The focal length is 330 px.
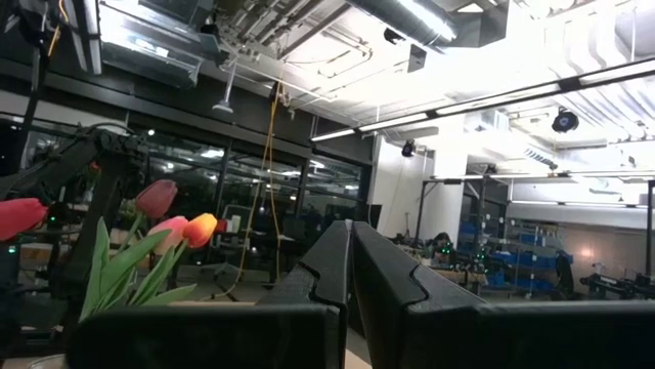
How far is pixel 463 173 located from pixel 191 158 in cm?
390.3

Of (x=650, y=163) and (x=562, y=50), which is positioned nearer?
(x=562, y=50)

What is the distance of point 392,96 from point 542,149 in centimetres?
238.1

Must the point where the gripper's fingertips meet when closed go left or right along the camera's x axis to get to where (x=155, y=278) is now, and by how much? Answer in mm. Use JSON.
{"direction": "left", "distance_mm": 188}

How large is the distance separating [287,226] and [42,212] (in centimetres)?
416.9

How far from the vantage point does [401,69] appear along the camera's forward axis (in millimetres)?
3554

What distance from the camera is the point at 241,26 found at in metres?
3.269

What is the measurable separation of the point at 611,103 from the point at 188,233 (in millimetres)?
4429

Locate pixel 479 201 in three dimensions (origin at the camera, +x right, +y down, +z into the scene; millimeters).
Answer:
(2292, 304, 4949)

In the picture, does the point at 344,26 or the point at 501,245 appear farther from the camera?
the point at 501,245

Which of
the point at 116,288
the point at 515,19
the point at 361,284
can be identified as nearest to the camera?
the point at 361,284

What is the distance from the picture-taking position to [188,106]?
4532 millimetres

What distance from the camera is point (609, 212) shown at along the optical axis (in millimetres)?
4524

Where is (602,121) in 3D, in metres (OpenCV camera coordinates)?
(3.172, -0.682, 3.769)

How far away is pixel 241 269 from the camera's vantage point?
172.28 inches

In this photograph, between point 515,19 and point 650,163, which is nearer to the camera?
point 515,19

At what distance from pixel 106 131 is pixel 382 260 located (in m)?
0.666

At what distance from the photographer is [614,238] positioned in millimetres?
4420

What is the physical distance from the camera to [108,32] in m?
3.516

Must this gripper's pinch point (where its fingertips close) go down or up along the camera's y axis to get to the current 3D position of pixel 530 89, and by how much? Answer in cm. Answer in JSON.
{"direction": "up", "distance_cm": 79.0}

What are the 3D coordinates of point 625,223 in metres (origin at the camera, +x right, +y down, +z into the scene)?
(4.036, 0.579, 4.420)

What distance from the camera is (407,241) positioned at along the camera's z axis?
4233 mm

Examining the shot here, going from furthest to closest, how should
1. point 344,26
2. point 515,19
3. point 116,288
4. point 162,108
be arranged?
point 162,108 > point 344,26 > point 515,19 > point 116,288

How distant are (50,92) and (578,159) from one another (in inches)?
271.68

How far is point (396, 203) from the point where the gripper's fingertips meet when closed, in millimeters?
5030

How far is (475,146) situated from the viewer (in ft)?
16.203

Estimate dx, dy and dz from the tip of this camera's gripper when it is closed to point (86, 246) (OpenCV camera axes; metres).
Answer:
(-0.447, 0.101, 0.490)
